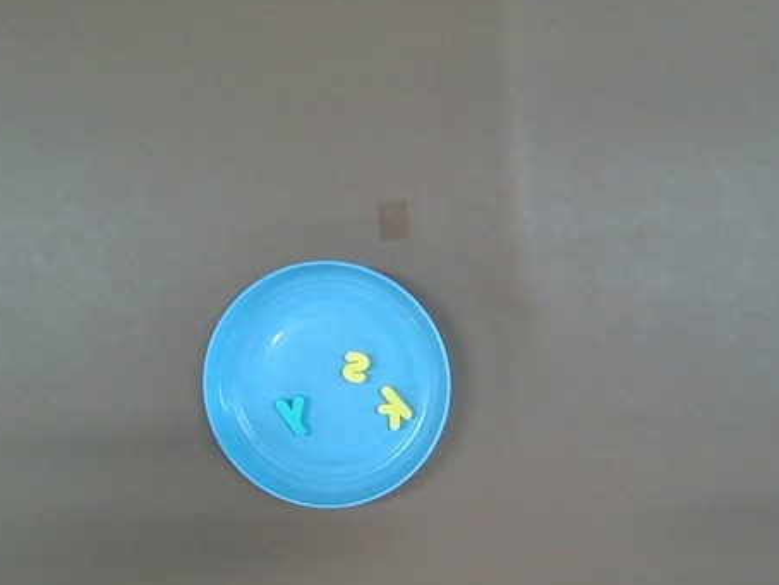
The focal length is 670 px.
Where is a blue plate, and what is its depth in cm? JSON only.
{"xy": [328, 374], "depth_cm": 54.7}
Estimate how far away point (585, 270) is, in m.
0.539
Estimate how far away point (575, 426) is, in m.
0.552
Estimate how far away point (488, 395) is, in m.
0.551
